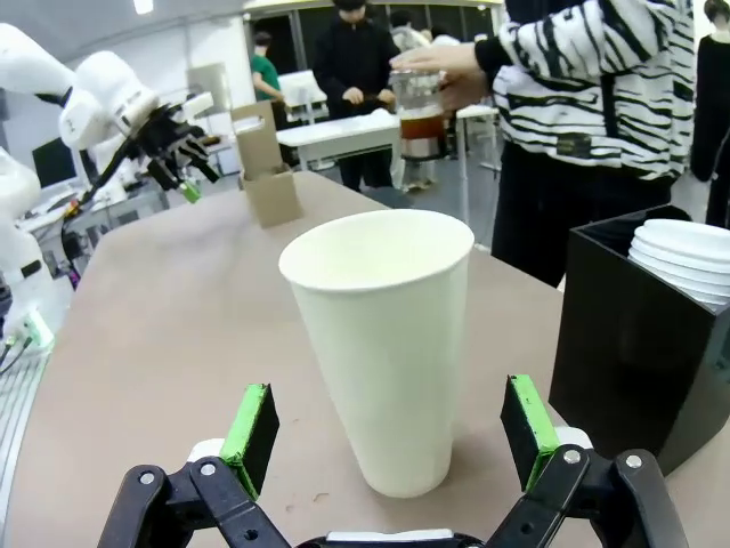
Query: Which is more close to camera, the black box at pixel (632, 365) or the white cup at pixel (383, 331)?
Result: The white cup.
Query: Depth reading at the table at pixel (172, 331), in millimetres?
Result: Approx. 468 mm.
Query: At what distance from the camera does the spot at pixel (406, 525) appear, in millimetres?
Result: Approx. 223 mm.
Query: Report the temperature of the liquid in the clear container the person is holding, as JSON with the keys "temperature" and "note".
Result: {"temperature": null, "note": "The temperature of the liquid can't be told from a photo."}
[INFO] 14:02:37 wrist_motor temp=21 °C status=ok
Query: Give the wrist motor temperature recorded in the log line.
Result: 21 °C
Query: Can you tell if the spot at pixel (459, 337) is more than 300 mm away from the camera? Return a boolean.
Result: False
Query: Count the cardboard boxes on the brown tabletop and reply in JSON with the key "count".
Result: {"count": 1}
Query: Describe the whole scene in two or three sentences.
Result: A tall white cup stands on a brown tabletop between the gripper's two fingers, with a black box holding a stack of round white items to its right. A cardboard box sits farther back, and a white robot arm reaches in from the left. Several people are in the room behind, one of them in a striped top holding a clear container of reddish-brown liquid.
